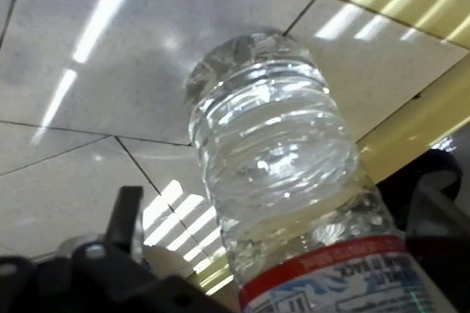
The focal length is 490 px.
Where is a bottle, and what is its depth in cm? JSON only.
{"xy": [319, 258], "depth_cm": 15.3}
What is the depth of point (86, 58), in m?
0.199
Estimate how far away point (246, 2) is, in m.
0.193
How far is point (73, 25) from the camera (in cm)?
18.5
